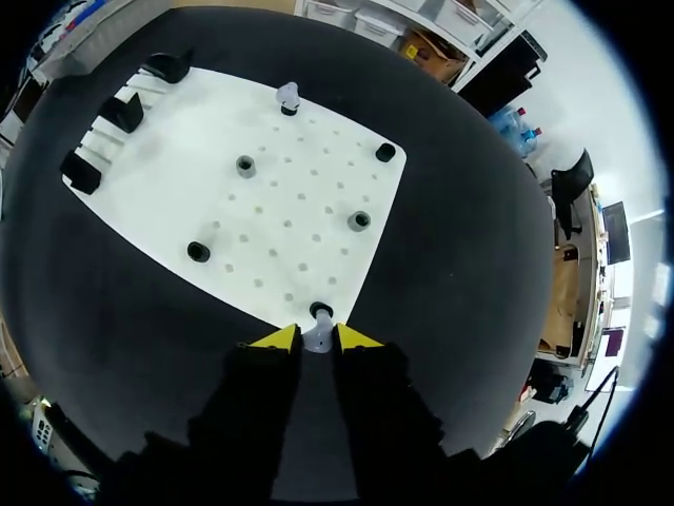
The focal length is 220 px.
Give the depth of the earbud at (316, 329) relative to the camera. I need it in mm. Format: JSON
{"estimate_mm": 121}
Tell me how far into the scene the white board at (295, 201) sits, measured from the camera. I need it in mm. Format: JSON
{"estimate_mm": 138}
Could you estimate how far pixel (239, 137) is from the camera? I need it in mm. Format: JSON
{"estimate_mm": 135}
